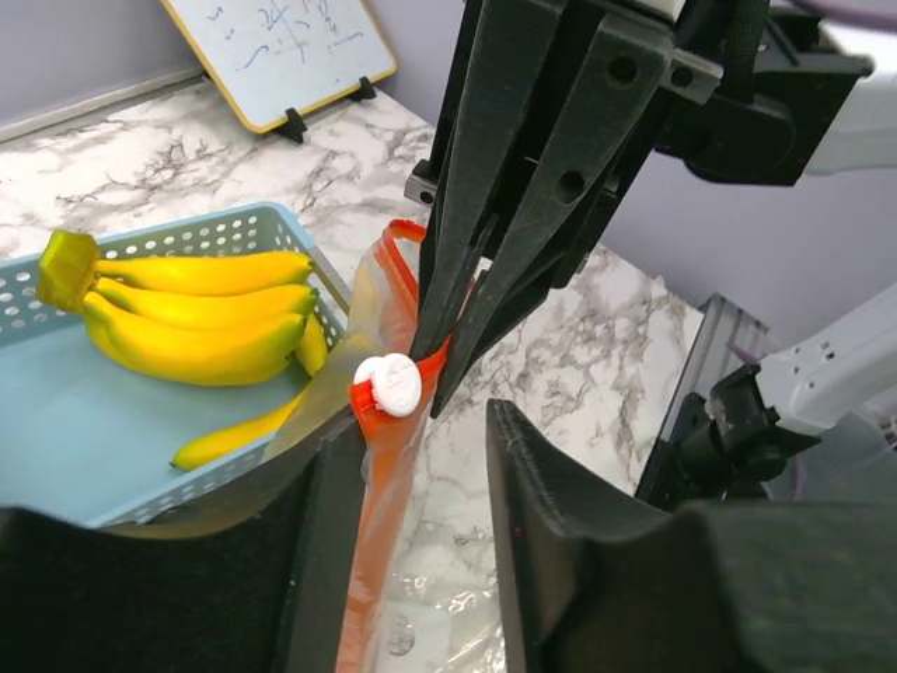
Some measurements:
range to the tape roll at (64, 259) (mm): Not in frame.
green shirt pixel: No green shirt visible.
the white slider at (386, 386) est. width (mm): 17
